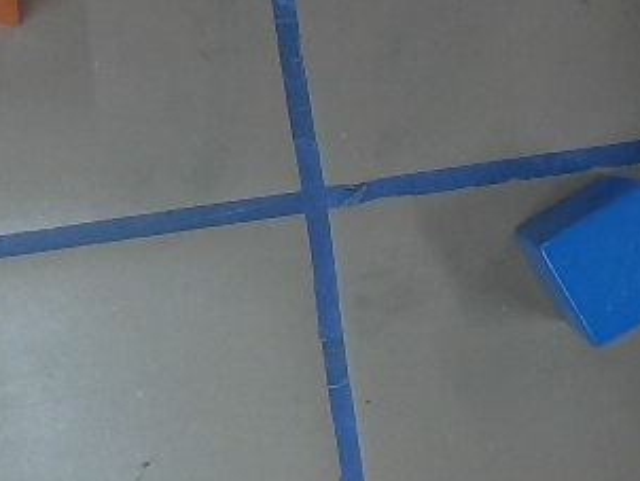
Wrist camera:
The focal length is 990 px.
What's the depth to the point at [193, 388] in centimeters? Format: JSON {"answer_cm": 44.2}
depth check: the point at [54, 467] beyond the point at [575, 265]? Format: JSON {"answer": true}
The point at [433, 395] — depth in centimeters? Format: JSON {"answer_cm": 44.4}
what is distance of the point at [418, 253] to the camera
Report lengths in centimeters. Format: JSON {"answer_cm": 43.6}
